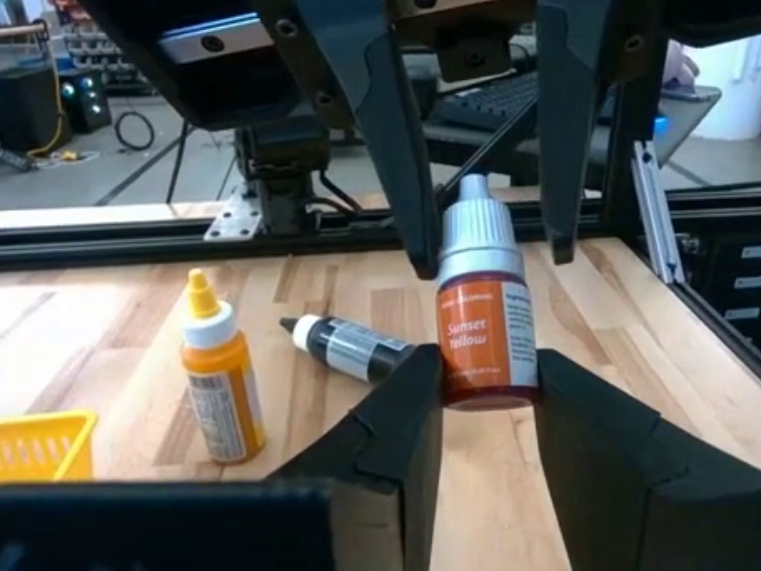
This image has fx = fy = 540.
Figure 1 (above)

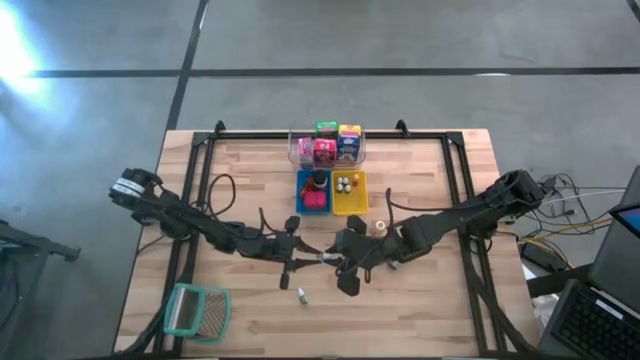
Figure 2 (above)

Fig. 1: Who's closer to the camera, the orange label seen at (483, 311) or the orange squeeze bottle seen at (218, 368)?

The orange label.

